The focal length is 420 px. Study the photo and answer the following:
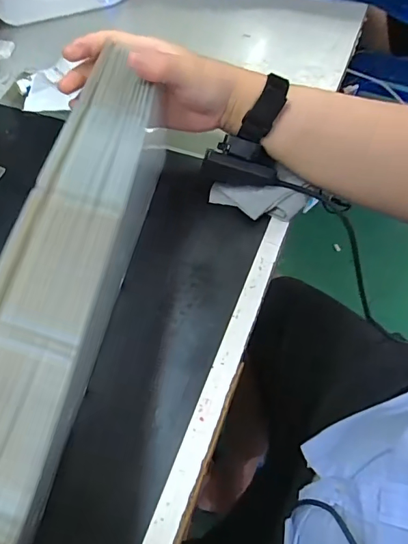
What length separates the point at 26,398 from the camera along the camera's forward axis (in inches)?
8.63

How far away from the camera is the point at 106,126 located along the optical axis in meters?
0.321

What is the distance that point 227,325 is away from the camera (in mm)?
375

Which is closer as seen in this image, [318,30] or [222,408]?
[222,408]

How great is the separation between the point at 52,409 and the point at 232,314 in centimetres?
19.6

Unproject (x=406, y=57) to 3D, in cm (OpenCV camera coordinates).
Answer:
(51.5, -55.4, 117.5)

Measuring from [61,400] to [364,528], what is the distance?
0.937 ft

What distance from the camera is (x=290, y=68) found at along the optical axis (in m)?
0.554

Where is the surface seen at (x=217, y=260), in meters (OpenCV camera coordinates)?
(0.011, -0.011, 0.408)

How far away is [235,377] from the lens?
1.168 feet

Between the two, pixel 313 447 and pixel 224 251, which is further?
pixel 313 447

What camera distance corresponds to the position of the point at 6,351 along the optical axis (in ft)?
0.754

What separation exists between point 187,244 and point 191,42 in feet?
1.147

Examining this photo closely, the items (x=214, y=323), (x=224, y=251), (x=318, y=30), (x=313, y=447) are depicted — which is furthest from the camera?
(x=318, y=30)

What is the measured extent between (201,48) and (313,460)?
54.4 cm

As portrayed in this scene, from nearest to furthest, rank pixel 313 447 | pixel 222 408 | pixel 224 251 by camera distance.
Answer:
pixel 222 408 < pixel 224 251 < pixel 313 447

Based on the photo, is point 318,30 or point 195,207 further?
point 318,30

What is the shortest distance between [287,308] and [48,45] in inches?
23.72

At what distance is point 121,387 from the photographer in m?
0.345

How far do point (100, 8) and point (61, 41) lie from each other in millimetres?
76

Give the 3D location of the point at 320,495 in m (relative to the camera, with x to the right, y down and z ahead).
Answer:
(0.109, 0.216, 0.426)

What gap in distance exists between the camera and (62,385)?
0.730 ft

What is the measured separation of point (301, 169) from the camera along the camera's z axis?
0.426 meters
